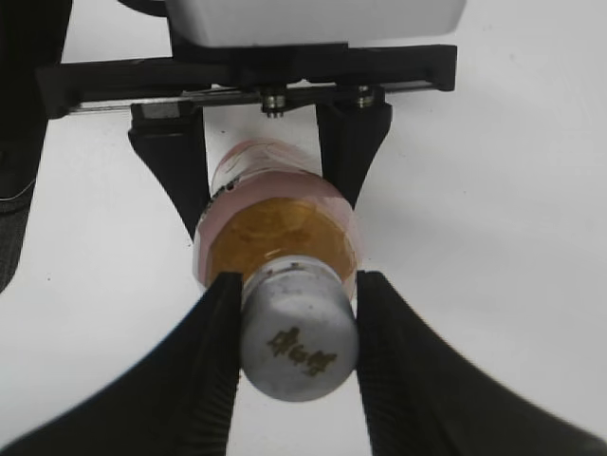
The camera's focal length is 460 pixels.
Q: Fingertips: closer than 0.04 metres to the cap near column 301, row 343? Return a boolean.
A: True
